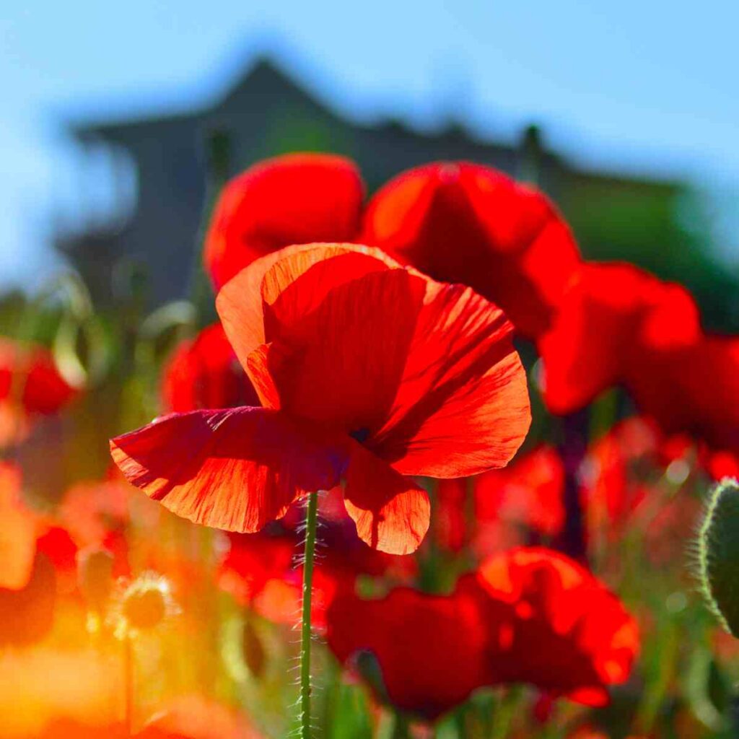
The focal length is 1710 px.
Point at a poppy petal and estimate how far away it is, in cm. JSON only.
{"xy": [227, 465], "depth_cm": 32.3}
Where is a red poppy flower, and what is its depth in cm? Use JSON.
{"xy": [341, 398], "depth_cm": 34.0}
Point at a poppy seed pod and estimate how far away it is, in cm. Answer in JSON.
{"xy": [144, 604], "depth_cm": 34.2}
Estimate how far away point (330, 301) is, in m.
0.334
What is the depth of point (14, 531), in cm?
37.9
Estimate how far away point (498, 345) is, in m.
0.330
